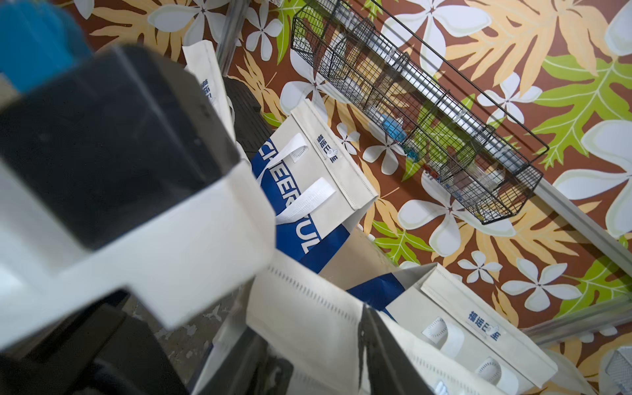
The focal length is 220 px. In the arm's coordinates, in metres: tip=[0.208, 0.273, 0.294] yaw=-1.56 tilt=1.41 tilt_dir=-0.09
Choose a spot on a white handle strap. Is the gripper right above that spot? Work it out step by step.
White handle strap: at (317, 194)
Going straight down, the gripper lands at: (314, 324)
Gap right in the picture ≈ 0.038 m
Gap up in the picture ≈ 0.179 m
Picture right, in the arm's axes = (cos(yaw), sin(yaw)) = (cos(-1.56), sin(-1.56)) = (0.011, -1.000)
Picture up, in the arm's axes = (-sin(yaw), cos(yaw)) = (1.000, 0.011)
Move = gap right × picture right + gap up × picture up = 0.038 × (0.011, -1.000) + 0.179 × (1.000, 0.011) = (0.179, -0.036) m
Target = tip + move = (0.208, 0.273) + (0.179, -0.036) = (0.387, 0.237) m
Distance to move = √(0.179² + (-0.036)²) = 0.183 m
Lined up (within 0.02 m)? 0.183 ≥ 0.02, so no
